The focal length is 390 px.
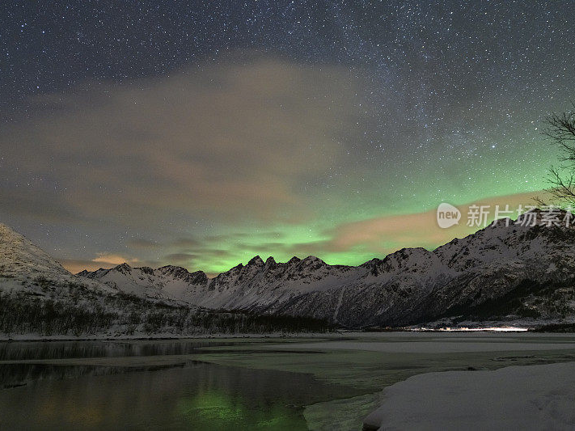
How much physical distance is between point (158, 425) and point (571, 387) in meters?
17.4

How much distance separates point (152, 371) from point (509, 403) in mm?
34264

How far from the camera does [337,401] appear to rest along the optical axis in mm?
22972

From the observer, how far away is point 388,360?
5218 cm

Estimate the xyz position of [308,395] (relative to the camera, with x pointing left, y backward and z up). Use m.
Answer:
(-1.40, -25.53, -11.88)

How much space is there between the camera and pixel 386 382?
98.8 feet

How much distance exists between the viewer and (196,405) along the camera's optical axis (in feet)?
72.3

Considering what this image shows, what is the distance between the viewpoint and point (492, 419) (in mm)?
13469

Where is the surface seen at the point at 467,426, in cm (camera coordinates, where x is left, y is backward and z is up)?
(-621, -1320, -727)

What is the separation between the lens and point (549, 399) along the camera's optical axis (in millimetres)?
14563

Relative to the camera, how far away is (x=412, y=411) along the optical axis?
1600cm

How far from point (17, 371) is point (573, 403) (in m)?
48.2

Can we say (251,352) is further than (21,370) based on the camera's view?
Yes

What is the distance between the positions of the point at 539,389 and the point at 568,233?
7.11 m

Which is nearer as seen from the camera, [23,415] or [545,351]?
[23,415]

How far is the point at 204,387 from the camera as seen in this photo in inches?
1132

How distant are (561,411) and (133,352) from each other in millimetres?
79103

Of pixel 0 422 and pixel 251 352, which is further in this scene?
pixel 251 352

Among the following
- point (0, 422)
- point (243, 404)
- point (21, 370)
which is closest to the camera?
point (0, 422)

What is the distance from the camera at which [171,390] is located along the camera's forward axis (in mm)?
26984

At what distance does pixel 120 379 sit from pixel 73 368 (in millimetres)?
14710

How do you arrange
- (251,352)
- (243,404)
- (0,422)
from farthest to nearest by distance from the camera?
(251,352)
(243,404)
(0,422)

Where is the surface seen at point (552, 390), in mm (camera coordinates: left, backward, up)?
(-10832, -15622, -7138)
